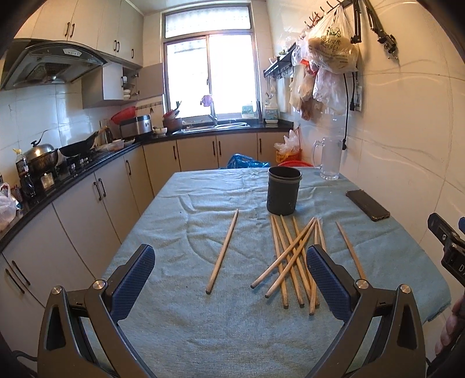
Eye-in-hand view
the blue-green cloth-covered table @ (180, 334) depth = 17.3 centimeters
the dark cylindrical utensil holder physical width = 7.2 centimeters
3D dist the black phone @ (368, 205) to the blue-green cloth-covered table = 54.1 centimeters
